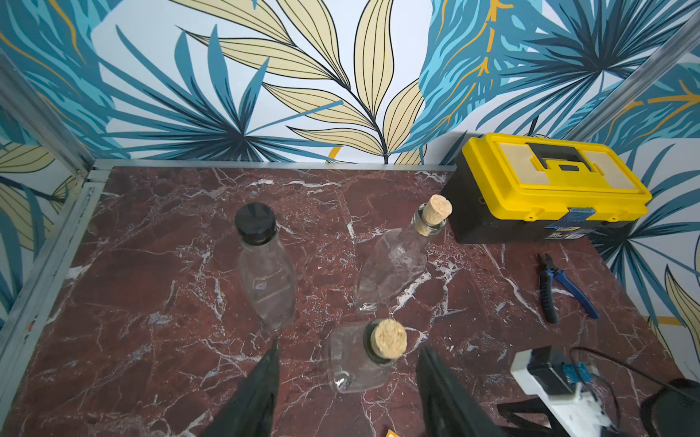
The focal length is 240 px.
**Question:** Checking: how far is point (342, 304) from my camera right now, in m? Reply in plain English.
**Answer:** The estimated depth of point (342, 304) from the camera is 0.440 m.

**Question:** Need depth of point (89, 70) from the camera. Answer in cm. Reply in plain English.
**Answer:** The estimated depth of point (89, 70) from the camera is 38.9 cm.

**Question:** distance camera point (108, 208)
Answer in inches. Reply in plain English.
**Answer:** The distance from the camera to point (108, 208) is 17.5 in.

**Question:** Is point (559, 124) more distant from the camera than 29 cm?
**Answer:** yes

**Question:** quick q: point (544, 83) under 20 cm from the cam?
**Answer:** no

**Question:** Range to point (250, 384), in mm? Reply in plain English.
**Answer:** The camera sees point (250, 384) at a depth of 74 mm.

